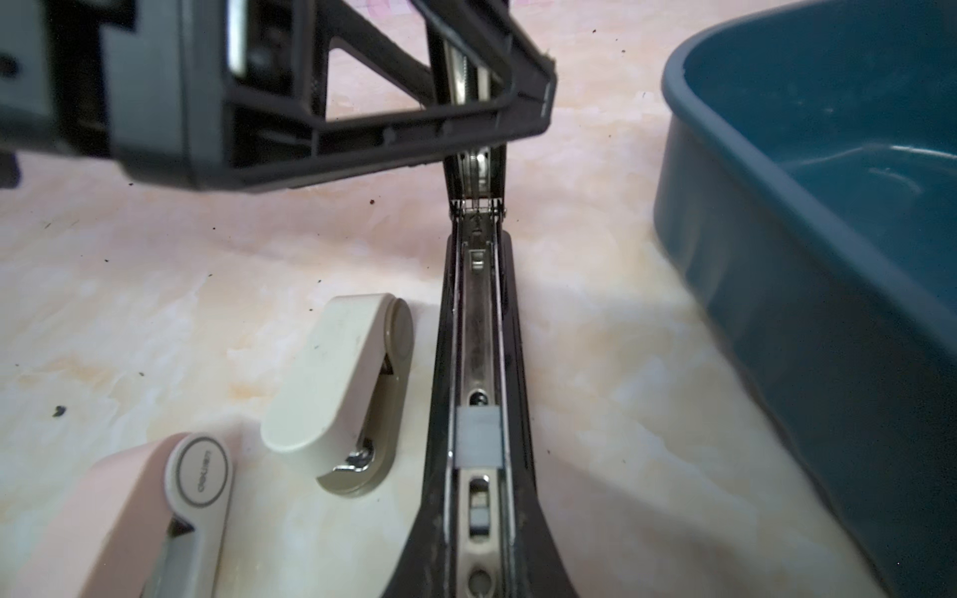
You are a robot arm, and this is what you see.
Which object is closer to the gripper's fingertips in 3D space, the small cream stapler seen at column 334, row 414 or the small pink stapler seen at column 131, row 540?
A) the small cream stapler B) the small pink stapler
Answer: A
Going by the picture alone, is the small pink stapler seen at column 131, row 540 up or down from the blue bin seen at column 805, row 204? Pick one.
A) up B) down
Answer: B
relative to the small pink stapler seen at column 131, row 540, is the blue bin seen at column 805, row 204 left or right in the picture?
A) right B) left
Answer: A
